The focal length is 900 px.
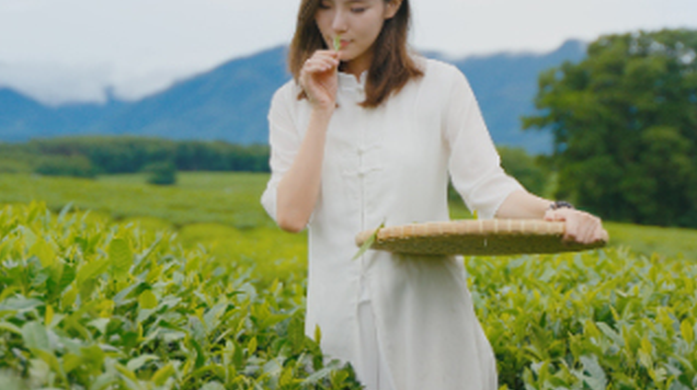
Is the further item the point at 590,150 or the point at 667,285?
the point at 590,150

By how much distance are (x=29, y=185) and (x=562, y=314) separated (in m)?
15.9

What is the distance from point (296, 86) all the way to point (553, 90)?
39.2m

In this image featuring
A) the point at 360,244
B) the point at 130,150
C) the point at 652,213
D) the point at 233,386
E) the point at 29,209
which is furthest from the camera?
the point at 130,150

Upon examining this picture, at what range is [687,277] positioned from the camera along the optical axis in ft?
14.2

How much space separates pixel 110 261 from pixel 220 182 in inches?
1381

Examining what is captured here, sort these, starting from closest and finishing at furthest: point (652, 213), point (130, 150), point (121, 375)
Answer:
1. point (121, 375)
2. point (652, 213)
3. point (130, 150)

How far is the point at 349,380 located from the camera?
10.0 ft

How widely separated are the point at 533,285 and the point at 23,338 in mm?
3137

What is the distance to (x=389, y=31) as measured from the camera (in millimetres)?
3378

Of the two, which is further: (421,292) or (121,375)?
(421,292)

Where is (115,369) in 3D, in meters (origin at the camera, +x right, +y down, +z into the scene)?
(-0.48, 0.36, 1.81)

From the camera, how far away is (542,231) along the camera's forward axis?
95.3 inches

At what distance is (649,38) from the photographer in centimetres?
4191

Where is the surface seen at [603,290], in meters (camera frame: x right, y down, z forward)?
(1.10, 0.41, 4.16)

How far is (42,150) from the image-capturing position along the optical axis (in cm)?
4718

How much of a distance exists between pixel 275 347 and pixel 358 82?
1.03 m

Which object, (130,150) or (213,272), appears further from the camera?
(130,150)

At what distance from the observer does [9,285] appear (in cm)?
224

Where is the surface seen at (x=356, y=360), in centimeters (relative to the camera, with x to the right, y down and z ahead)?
(2, 56, 311)

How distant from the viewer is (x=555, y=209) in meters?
2.82

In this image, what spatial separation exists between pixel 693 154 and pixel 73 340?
41.1 m

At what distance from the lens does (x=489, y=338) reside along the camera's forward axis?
3.71m
